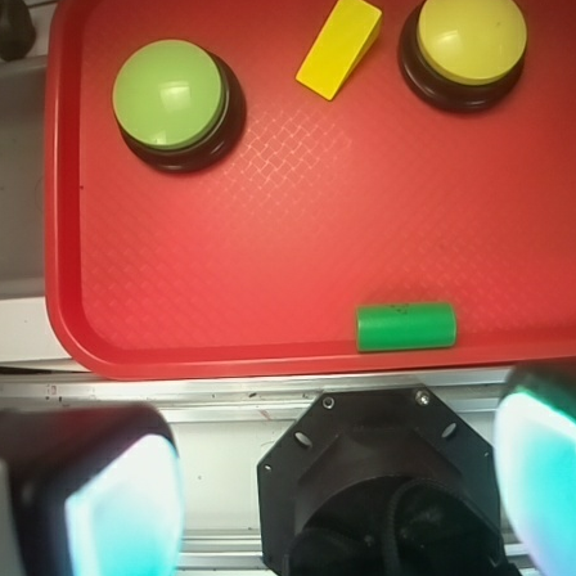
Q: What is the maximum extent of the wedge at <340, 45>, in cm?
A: 6.7 centimetres or so.
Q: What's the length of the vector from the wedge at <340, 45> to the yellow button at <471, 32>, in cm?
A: It's about 8.5 centimetres.
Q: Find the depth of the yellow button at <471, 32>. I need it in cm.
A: Estimated at 25.6 centimetres.
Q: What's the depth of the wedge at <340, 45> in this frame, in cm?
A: About 27.9 centimetres from the camera.
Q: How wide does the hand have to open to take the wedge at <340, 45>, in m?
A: About 0.033 metres.
